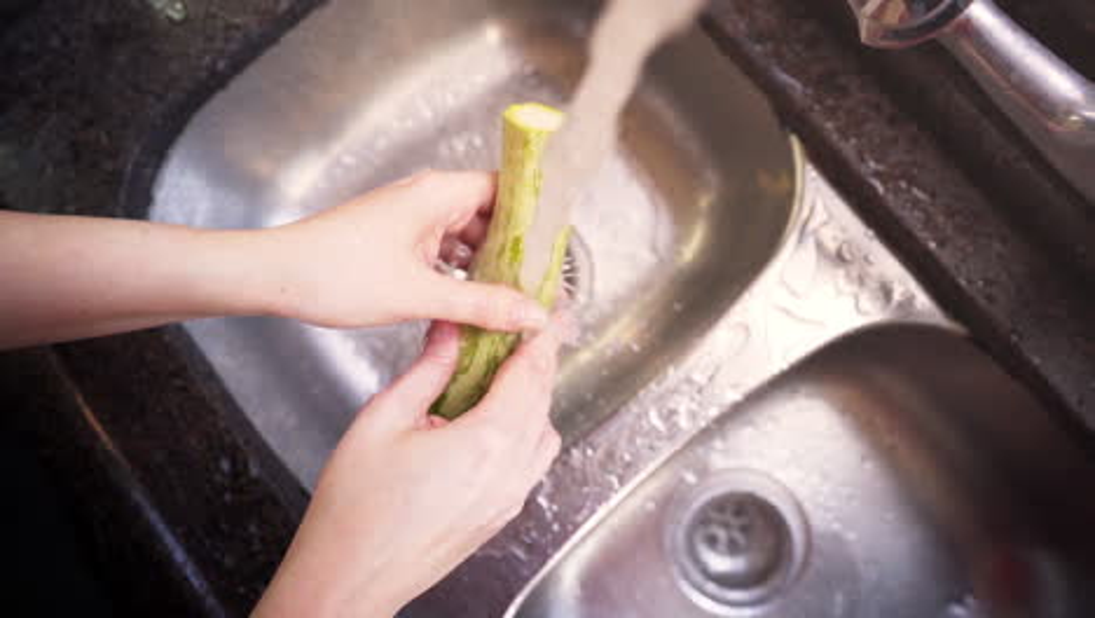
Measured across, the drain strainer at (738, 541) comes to 11.0 cm.
